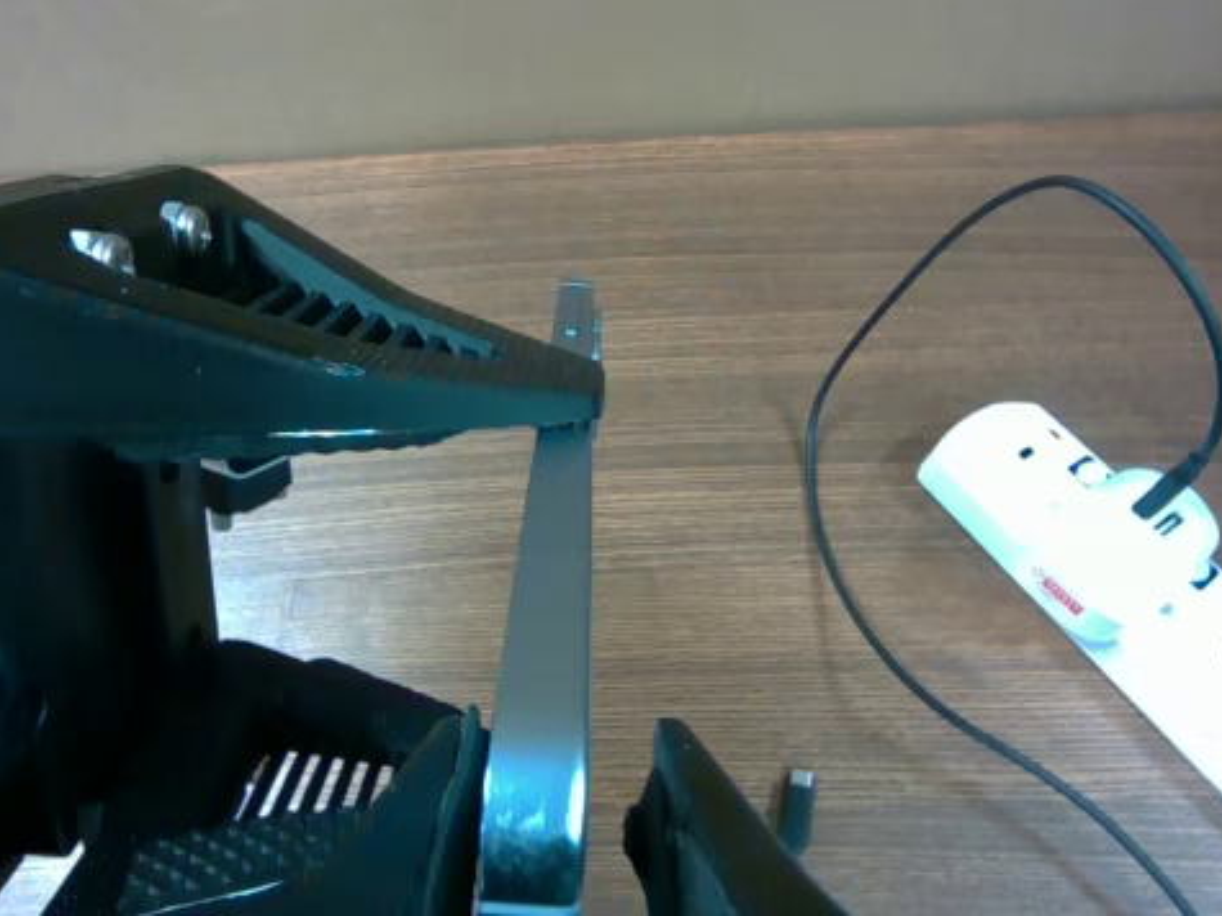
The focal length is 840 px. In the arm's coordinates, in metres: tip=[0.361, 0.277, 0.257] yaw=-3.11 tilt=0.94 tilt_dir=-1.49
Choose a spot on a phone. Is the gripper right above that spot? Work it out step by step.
Phone: pixel (551, 582)
Spot straight below the gripper: (561, 756)
Offset right in the picture ≈ 0.000 m
Offset up in the picture ≈ 0.017 m
Picture right, in the arm's axes = (cos(yaw), sin(yaw)) = (cos(-3.11), sin(-3.11)) = (-1.000, -0.032)
Picture up, in the arm's axes = (-sin(yaw), cos(yaw)) = (0.032, -1.000)
Move = offset right · picture right + offset up · picture up = 0.000 · (-1.000, -0.032) + 0.017 · (0.032, -1.000) = (0.001, -0.017) m
Target = tip + move = (0.361, 0.277) + (0.001, -0.017) = (0.362, 0.260) m
Distance to move = √(0.001² + (-0.017)²) = 0.017 m
Lined up (within 0.02 m)? 0.017 < 0.02, so yes
